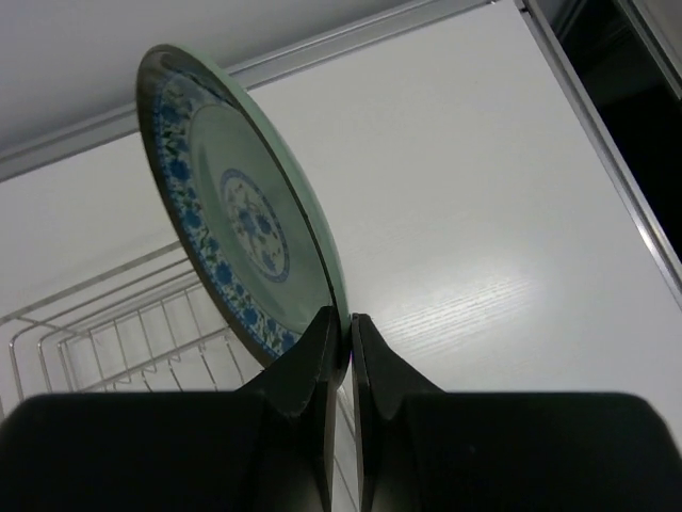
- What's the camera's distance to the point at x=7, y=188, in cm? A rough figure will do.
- Roughly 55 centimeters.
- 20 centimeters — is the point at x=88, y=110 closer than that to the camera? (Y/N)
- N.
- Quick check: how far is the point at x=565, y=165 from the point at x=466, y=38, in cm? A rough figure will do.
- Roughly 21 centimeters.
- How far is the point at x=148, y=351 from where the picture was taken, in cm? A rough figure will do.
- Roughly 49 centimeters.
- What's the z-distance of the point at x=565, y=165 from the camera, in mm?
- Roughly 506 millimeters.
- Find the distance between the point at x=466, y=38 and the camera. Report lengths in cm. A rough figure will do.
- Roughly 55 centimeters.
